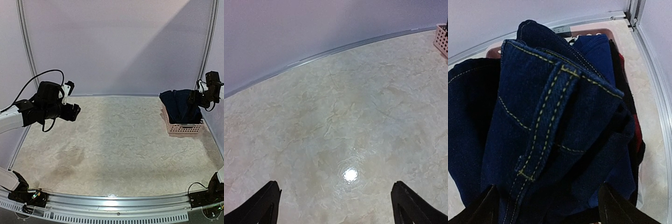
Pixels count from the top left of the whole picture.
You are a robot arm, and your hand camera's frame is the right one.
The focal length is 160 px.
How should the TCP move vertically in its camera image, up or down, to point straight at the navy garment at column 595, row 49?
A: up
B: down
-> A: up
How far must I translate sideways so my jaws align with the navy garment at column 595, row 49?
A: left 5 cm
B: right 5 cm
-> B: right 5 cm
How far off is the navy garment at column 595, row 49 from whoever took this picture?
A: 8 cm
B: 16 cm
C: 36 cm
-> B: 16 cm
